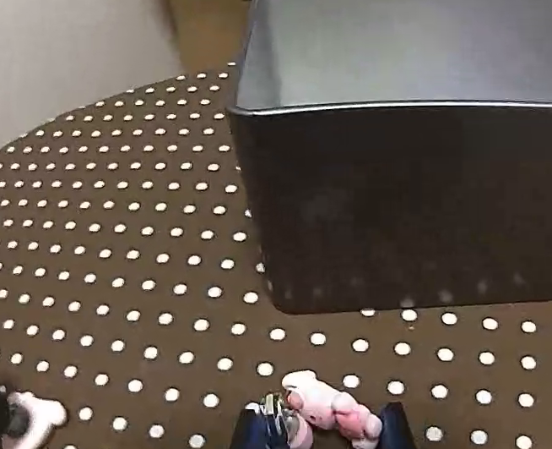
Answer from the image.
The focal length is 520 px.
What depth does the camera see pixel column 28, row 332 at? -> about 0.162 m
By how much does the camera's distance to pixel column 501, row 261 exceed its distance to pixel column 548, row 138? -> about 0.029 m
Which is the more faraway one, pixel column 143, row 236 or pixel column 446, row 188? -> pixel column 143, row 236
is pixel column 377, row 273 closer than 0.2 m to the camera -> yep
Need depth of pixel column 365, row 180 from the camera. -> about 0.114 m
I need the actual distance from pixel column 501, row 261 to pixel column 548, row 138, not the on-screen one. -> about 0.041 m
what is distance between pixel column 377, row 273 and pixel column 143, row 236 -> about 0.089 m
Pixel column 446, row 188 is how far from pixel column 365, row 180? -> about 0.019 m
